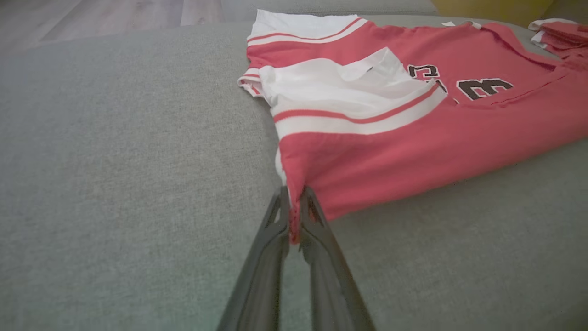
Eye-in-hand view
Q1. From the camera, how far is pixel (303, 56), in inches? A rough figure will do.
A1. Depth: 9 inches.

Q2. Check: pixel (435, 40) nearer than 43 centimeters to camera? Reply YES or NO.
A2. YES

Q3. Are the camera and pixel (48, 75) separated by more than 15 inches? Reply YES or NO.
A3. NO

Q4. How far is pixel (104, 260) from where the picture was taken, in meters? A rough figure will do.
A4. Roughly 0.12 meters.

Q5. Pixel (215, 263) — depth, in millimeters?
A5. Depth: 123 millimeters.

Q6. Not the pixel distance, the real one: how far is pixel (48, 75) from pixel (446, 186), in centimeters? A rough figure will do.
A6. About 39 centimeters apart.

